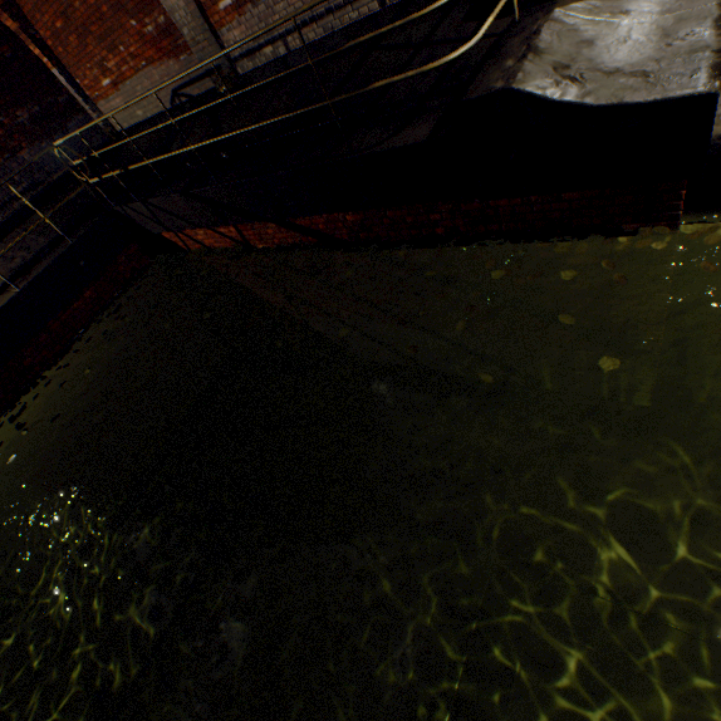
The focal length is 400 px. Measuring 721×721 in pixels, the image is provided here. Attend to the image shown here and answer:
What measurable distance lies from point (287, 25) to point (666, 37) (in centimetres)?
491

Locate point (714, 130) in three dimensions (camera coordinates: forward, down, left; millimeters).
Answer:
(3033, -1729, -2636)

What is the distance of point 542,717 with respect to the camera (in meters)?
5.09

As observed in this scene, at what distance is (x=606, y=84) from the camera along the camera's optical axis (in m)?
3.11

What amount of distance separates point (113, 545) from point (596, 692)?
8.82 meters

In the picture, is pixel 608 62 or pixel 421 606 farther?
pixel 421 606

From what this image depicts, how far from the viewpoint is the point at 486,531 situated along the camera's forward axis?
6314 millimetres

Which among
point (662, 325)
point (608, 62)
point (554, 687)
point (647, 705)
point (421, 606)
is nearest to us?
point (608, 62)

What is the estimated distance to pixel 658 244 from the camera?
349 cm

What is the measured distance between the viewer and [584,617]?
537 cm

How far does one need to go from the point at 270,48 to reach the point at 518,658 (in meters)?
9.47

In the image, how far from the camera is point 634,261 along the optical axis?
3.99 metres

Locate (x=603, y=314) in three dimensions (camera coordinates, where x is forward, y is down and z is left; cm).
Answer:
(470, -54, -279)

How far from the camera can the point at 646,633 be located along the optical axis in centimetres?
506

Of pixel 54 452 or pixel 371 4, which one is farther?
pixel 54 452

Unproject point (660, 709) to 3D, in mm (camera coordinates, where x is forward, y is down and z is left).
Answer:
(4754, 3894, -3349)

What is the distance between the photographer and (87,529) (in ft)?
30.6

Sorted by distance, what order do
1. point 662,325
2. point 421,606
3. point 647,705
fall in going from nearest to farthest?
point 662,325, point 647,705, point 421,606

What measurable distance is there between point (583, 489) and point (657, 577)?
1219 millimetres

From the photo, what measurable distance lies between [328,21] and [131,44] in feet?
14.4

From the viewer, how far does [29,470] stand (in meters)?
7.36

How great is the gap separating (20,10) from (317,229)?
8275 millimetres
